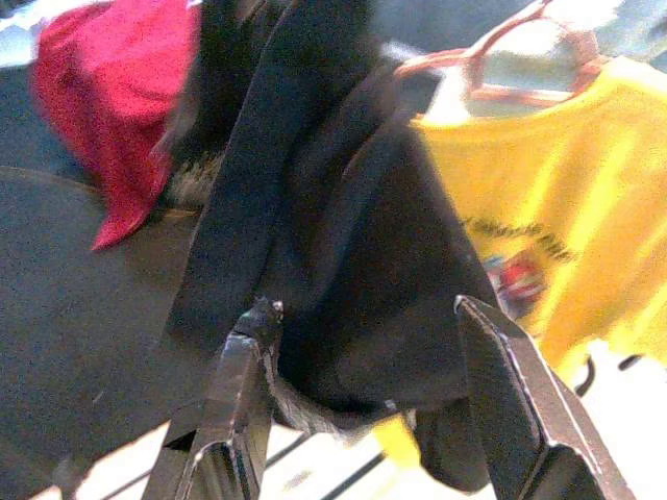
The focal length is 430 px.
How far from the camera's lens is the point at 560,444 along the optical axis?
6.4 cm

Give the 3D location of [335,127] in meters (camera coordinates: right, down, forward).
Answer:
(0.000, -0.042, 0.147)

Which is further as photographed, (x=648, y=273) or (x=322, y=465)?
(x=322, y=465)

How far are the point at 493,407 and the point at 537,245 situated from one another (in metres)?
0.379

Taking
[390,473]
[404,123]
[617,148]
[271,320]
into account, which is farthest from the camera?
[390,473]

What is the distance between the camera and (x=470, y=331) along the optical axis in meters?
0.100

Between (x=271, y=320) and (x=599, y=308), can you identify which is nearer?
(x=271, y=320)

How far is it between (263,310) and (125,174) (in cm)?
106.6

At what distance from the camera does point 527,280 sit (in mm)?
442

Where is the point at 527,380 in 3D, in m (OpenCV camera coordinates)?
(0.035, 0.024, 0.075)

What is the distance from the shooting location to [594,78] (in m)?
0.317

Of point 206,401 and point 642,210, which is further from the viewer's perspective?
point 642,210

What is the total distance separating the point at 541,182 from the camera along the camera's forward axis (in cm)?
37.8

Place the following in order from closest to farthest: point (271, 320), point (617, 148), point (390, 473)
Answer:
point (271, 320) < point (617, 148) < point (390, 473)

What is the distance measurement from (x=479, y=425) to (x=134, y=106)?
42.16 inches

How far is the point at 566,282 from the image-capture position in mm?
446

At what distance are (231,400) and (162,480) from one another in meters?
0.016

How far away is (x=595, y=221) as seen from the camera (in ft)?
1.329

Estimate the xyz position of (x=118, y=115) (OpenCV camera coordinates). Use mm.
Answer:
(-492, -300, 949)

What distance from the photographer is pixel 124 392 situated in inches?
33.96

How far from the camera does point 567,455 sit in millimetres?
64

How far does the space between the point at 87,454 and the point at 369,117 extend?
0.941 meters

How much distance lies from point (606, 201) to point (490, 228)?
4.30 inches
